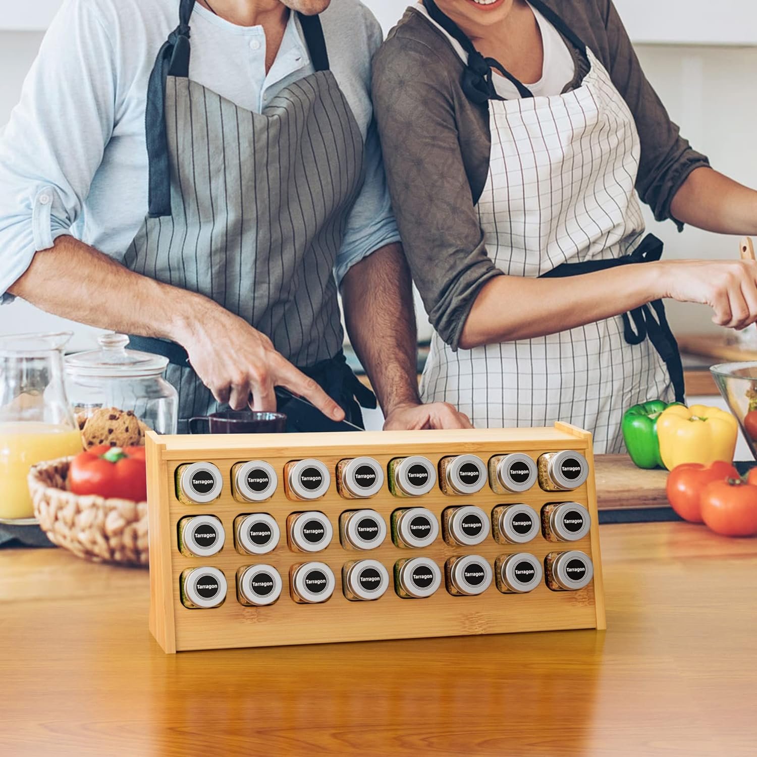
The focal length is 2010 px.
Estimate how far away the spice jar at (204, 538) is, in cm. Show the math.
Edges: (178, 536), (224, 536)
Physical size ≈ 4.3 cm
Size in the image = 224 - 178 = 46 px
Depth = focal length * physical size / size in the image = 2010 * 4.3 / 46 = 187.9 cm
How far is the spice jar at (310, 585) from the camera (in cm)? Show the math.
Edges: (290, 583), (335, 583)
Physical size ≈ 4.2 cm
Size in the image = 335 - 290 = 45 px
Depth = focal length * physical size / size in the image = 2010 * 4.2 / 45 = 187.6 cm
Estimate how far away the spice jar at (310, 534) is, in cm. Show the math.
Edges: (287, 532), (333, 532)
Physical size ≈ 4.3 cm
Size in the image = 333 - 287 = 46 px
Depth = focal length * physical size / size in the image = 2010 * 4.3 / 46 = 187.9 cm
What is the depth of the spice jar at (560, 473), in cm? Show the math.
Edges: (538, 470), (588, 470)
Physical size ≈ 4.9 cm
Size in the image = 588 - 538 = 50 px
Depth = focal length * physical size / size in the image = 2010 * 4.9 / 50 = 197.0 cm
